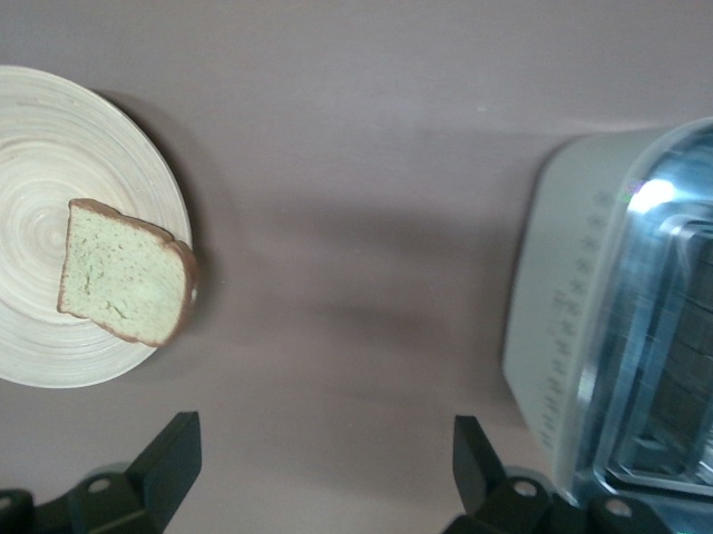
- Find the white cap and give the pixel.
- I can't tell, because I don't see any white cap.
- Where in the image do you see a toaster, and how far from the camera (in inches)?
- <578, 333>, 9.8 inches
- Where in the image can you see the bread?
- <123, 274>
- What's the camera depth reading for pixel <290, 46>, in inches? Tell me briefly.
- Approximately 14.9 inches.
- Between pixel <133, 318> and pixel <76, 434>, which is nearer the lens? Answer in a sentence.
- That would be pixel <133, 318>.
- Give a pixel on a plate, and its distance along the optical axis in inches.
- <45, 145>, 16.0 inches
